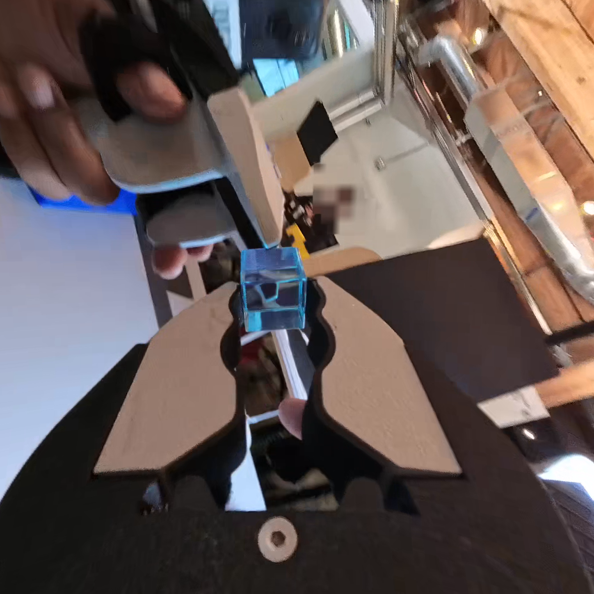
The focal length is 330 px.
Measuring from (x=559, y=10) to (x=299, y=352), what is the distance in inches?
159.32

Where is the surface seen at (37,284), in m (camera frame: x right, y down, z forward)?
(-0.265, -0.012, 0.320)

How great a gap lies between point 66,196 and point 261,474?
2.222 metres

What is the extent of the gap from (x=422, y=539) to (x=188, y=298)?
613mm

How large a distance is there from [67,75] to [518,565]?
0.679 ft

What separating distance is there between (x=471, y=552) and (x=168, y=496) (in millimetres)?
52

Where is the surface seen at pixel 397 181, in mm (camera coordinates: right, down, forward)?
(1432, -1674, 4996)

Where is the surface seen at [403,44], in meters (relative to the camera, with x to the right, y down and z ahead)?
(1.280, -3.082, 4.256)

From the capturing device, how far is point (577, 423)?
165.20 inches

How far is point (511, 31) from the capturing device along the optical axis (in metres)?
3.076

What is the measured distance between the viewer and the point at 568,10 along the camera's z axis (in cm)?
293.2

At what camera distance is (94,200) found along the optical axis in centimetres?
15.8

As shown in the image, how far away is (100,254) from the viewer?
0.429 metres

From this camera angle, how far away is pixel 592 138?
2.688 metres

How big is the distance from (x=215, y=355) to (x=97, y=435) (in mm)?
32

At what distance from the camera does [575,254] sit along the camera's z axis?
108.85 inches

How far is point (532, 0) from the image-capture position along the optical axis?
301.7 cm

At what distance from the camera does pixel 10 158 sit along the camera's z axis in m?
0.137
